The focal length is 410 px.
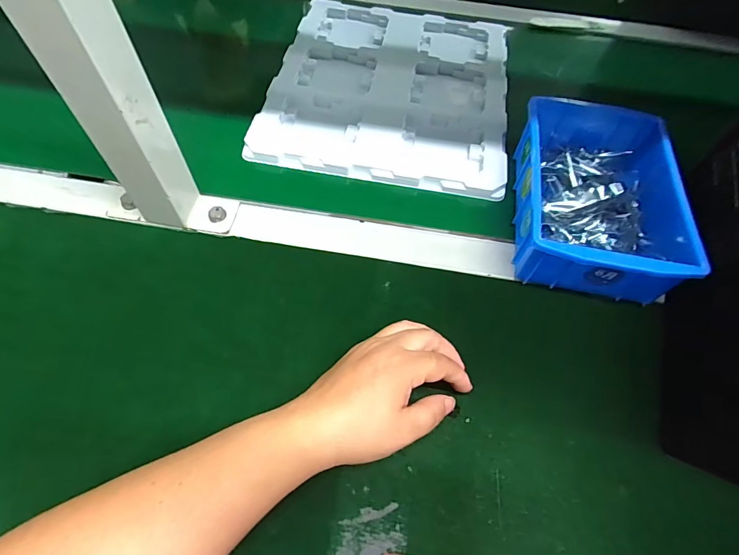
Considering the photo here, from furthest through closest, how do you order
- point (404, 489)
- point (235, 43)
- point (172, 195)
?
1. point (235, 43)
2. point (172, 195)
3. point (404, 489)

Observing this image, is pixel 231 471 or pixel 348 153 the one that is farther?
pixel 348 153

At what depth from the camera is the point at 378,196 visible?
0.46 m

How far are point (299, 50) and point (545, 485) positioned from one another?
0.54 m

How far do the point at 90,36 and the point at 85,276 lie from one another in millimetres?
197

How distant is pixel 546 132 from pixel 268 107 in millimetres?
310

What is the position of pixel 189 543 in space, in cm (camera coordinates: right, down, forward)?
(-9.2, 13.6, 21.0)

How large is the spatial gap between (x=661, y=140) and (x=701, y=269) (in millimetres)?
151

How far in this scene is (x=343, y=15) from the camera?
591 millimetres

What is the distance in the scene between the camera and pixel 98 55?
0.815ft

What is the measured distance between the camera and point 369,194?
46.2 centimetres

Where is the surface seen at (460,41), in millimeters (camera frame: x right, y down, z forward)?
(127, -329, 572)

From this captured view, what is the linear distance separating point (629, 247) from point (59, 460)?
0.48 m

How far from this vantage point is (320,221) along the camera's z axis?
0.40m

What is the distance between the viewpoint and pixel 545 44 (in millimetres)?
602

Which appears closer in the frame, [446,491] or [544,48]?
[446,491]

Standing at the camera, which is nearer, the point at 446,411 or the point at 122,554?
the point at 122,554

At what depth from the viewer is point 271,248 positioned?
37.8 cm

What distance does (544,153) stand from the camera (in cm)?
44.1

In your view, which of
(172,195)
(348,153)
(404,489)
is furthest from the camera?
(348,153)

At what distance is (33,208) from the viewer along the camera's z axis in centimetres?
39.1

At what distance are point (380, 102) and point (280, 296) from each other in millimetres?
275

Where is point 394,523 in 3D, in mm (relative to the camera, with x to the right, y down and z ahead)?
(17, 163, 272)
